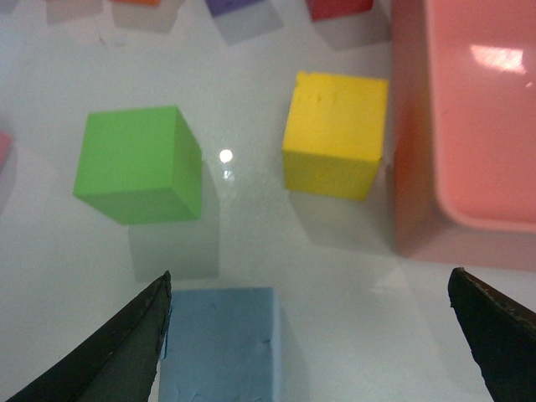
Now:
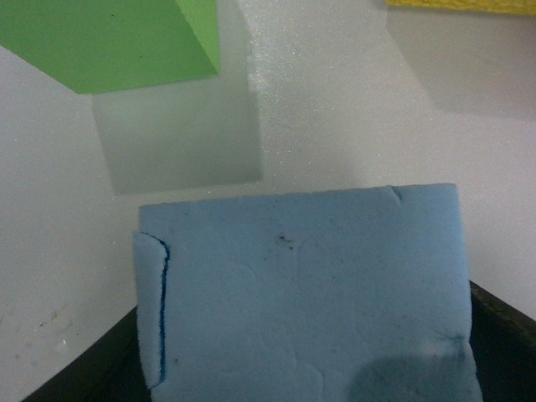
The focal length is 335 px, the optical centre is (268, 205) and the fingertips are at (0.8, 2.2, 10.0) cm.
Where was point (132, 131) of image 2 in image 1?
[149, 247]
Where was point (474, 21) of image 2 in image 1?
[330, 200]
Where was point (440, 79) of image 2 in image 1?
[313, 227]
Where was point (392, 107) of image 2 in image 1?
[288, 241]
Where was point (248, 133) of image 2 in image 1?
[213, 251]
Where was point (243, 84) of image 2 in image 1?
[212, 225]
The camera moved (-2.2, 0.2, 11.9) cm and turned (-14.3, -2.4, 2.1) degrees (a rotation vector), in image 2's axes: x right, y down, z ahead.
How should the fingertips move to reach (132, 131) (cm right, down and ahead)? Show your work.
Match in image 1: (149, 247)
Lens distortion: small
Without the rotation = (149, 247) rotated by (14.3, 2.4, -2.1) degrees = (165, 167)
Shift in y = 167 - 131 = 36 px
Pixels from centre = 167 - 205 = -38 px
Depth = (focal length × move down - pixels from centre × move ahead) / shift = (335 × 0.2 - (-38) × 11.9) / 36 = (67 - (-452.2)) / 36 = 519.2 / 36 = 14.4 cm
Right of the camera = (x - centre x) × depth / focal length = (132 - 268) × 14.4 / 335 = -5.8 cm
Down from the camera = (y - centre y) × depth / focal length = (131 - 205) × 14.4 / 335 = -3.2 cm
From the fingertips = (right, down, depth) - fingertips = (-5.8, -3.2, 14.4) - (0.8, 2.2, 10.0) = (-6.6, -5.4, 4.4) cm
Between the fingers? no
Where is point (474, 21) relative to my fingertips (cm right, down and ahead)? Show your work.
Match in image 1: (330, 200)
Lens distortion: small
Without the rotation = (330, 200) rotated by (14.3, 2.4, -2.1) degrees = (345, 111)
Shift in x = 345 - 474 = -129 px
Pixels from centre = 345 - 268 = 77 px
Depth = (focal length × move right - pixels from centre × move ahead) / shift = (335 × (-2.2) - 77 × 11.9) / (-129) = (-737 - 916.3) / (-129) = -1653.3 / (-129) = 12.8 cm
Right of the camera = (x - centre x) × depth / focal length = (474 - 268) × 12.8 / 335 = 7.9 cm
Down from the camera = (y - centre y) × depth / focal length = (21 - 205) × 12.8 / 335 = -7.0 cm
From the fingertips = (right, down, depth) - fingertips = (7.9, -7.0, 12.8) - (0.8, 2.2, 10.0) = (7.1, -9.2, 2.8) cm
Between the fingers? no
